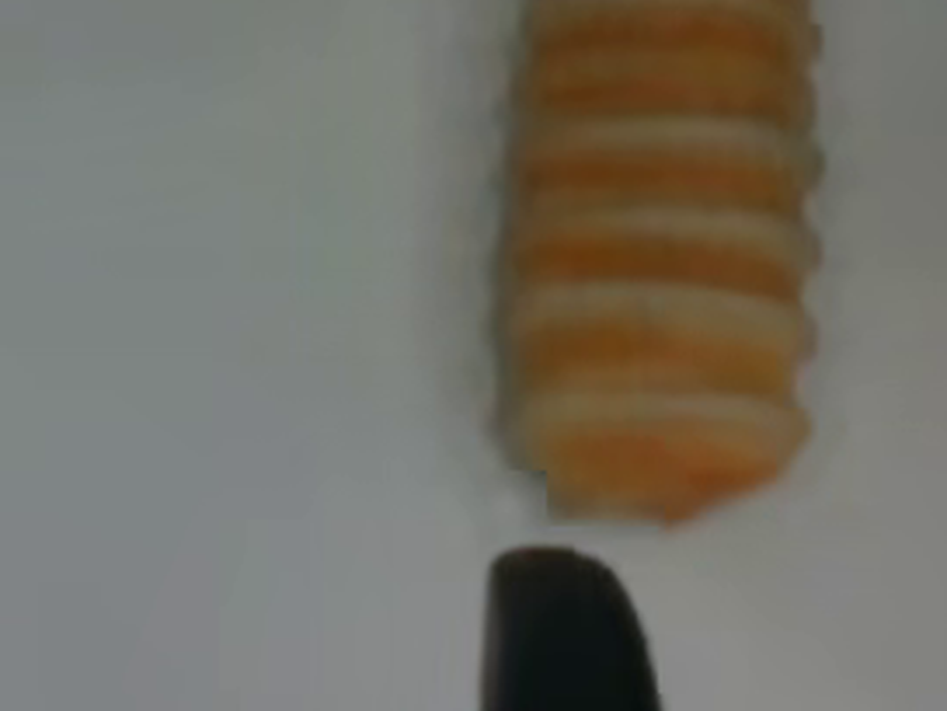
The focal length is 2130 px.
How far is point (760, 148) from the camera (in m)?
0.439
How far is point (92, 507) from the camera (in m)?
0.460
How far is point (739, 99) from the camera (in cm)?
44.2
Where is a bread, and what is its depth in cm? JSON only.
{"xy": [659, 176], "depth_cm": 43.7}
